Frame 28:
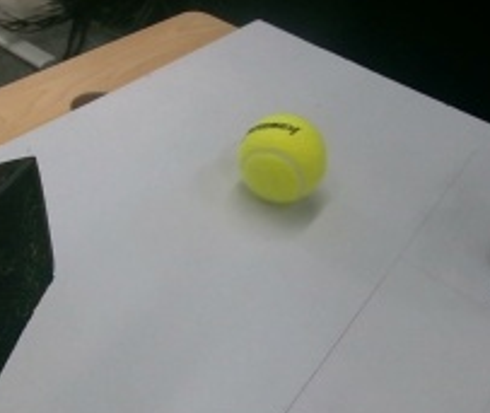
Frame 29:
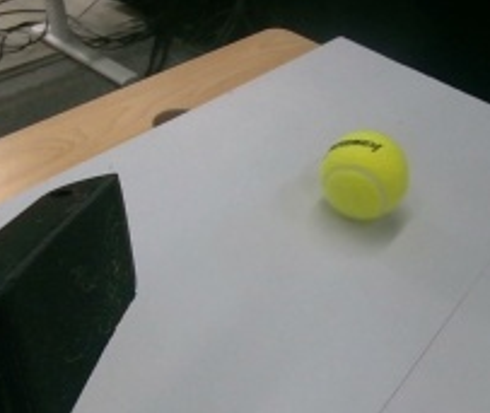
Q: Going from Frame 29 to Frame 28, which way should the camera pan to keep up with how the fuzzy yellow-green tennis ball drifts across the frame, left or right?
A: left
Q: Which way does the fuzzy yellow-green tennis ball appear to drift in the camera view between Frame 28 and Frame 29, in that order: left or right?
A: right
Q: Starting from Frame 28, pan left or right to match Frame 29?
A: left
